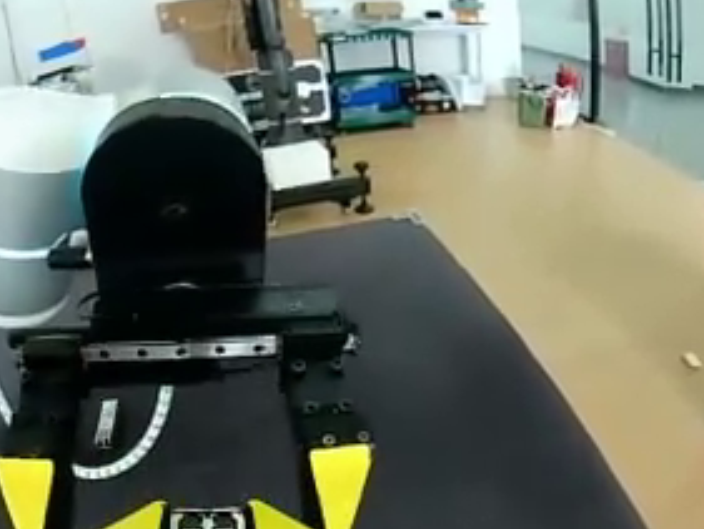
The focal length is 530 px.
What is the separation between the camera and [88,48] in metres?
3.116

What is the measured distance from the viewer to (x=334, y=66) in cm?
378.2

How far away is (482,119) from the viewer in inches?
152.67

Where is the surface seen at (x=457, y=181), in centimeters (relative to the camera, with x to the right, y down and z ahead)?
(57.0, -44.1, 277.6)

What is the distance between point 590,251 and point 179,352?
7.193 feet

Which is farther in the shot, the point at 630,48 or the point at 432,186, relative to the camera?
the point at 630,48

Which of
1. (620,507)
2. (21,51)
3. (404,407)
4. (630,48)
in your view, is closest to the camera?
(620,507)

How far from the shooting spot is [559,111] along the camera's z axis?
3.661m

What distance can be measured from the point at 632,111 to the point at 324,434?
4.148 metres

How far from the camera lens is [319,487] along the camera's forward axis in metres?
0.156

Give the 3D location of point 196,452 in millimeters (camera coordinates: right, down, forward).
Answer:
(-117, 145, 377)

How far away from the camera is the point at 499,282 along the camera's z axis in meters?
1.935

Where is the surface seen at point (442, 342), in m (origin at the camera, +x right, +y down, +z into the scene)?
(0.085, 0.070, 0.484)

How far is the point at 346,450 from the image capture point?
0.553ft

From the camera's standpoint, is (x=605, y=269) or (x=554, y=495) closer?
(x=554, y=495)

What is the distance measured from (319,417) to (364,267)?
0.435 m

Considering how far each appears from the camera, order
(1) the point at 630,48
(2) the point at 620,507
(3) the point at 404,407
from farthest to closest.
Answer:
1. (1) the point at 630,48
2. (3) the point at 404,407
3. (2) the point at 620,507

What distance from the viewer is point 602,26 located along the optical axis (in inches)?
137.48

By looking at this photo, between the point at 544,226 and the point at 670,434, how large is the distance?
48.45 inches

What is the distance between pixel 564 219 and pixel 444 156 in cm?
99.7

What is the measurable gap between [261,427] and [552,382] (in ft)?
0.819

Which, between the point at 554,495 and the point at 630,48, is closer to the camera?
the point at 554,495

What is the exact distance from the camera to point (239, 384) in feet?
1.461
